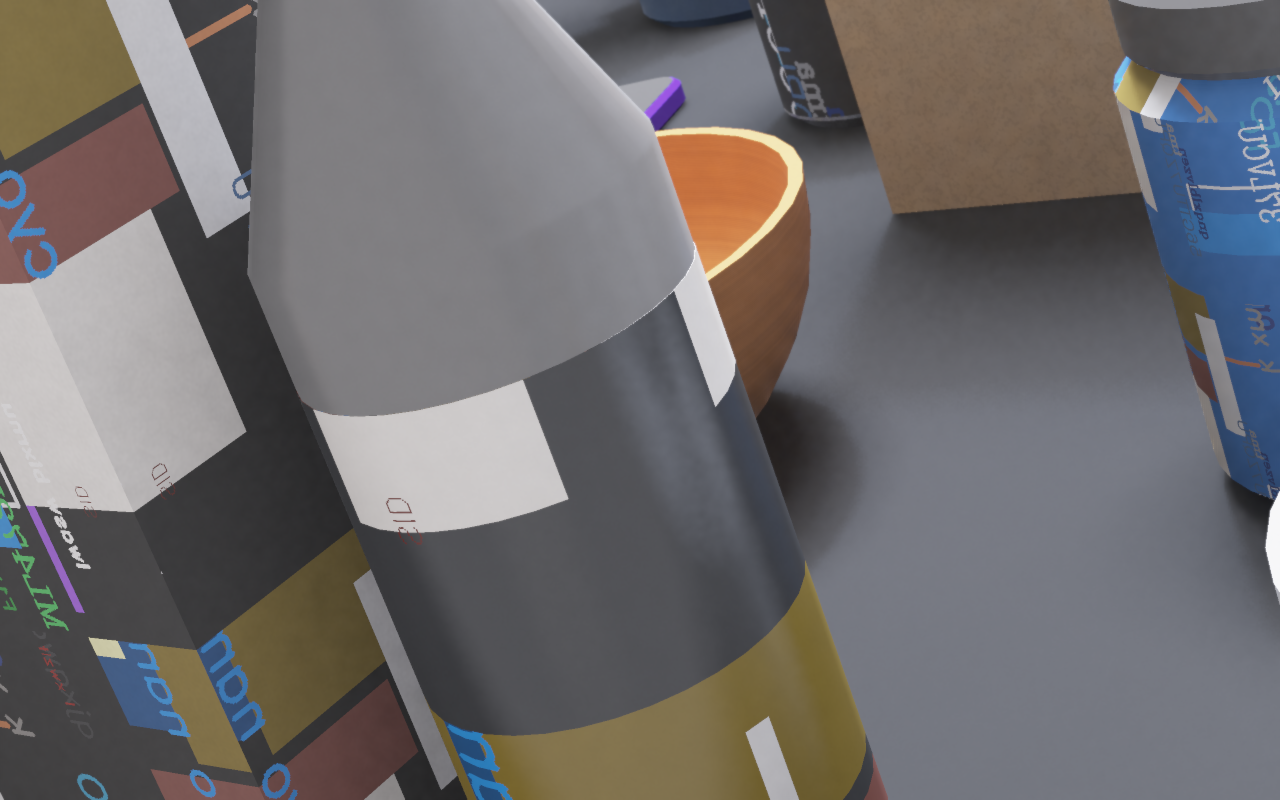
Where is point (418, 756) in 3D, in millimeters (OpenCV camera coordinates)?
(-33, 53, 391)

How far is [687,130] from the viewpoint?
1.897 feet

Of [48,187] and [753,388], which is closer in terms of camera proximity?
[48,187]

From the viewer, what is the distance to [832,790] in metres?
0.361

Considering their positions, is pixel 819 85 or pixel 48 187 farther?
pixel 819 85

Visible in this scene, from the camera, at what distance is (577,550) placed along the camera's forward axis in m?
0.334

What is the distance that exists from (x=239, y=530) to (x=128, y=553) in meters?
0.016

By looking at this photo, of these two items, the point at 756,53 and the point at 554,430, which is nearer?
the point at 554,430

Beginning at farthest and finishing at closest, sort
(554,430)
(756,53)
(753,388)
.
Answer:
(756,53) → (753,388) → (554,430)

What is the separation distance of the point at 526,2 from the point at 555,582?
0.074 metres

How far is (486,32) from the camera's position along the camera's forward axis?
32.4 centimetres

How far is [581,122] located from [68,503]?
9.3 cm

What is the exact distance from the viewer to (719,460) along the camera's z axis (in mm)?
342

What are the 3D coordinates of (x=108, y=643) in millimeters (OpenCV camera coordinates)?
(-76, 35, 374)

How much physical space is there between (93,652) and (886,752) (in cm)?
12.8

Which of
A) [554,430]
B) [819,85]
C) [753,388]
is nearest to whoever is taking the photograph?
[554,430]

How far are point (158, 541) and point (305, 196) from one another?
0.059 m

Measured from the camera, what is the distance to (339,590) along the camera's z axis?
0.379m

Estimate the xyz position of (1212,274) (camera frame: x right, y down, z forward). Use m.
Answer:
(0.093, -0.020, 0.427)

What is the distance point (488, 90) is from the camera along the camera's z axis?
32.2cm

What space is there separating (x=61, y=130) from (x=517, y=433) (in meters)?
0.074

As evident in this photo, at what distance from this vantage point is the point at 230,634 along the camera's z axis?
14.35 inches

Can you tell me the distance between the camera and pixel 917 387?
0.548m
